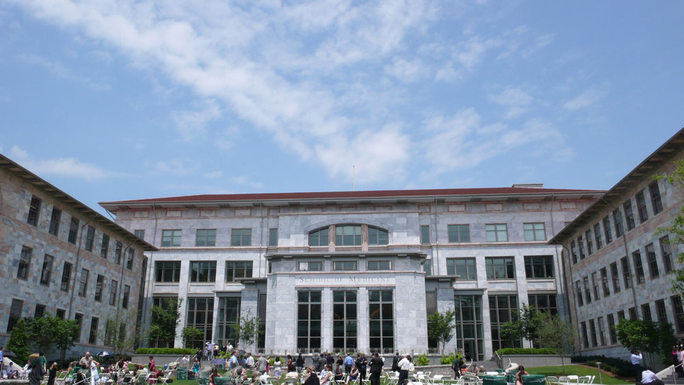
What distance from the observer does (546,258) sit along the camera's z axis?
5131 centimetres

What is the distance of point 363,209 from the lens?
52750 mm

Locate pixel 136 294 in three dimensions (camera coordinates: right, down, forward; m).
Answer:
(-17.80, 8.82, 49.75)

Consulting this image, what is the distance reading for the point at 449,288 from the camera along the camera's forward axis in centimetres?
4422

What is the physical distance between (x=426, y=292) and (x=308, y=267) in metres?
9.84

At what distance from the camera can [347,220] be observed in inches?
2030

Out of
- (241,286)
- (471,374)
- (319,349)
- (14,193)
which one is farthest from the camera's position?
(241,286)

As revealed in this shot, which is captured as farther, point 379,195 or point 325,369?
point 379,195

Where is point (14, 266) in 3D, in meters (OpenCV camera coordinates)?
(-18.59, 4.19, 32.56)

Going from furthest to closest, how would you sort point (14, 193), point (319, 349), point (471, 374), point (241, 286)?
point (241, 286) > point (319, 349) > point (14, 193) > point (471, 374)

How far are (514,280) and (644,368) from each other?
791 inches

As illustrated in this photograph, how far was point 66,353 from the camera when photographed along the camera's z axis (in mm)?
37656

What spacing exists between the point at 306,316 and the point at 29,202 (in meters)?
19.0

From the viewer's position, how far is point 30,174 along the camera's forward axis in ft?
109

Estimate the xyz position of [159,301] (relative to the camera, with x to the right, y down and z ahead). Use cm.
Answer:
(-1666, 996, 5231)

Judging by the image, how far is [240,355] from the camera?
4056 cm

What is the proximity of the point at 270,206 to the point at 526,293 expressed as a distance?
24.4m

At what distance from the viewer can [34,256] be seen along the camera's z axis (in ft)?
113

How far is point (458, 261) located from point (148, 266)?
28.4m

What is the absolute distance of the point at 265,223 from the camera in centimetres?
5397

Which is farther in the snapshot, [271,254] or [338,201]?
[338,201]

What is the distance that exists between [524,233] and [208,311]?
96.0ft

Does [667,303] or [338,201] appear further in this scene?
[338,201]
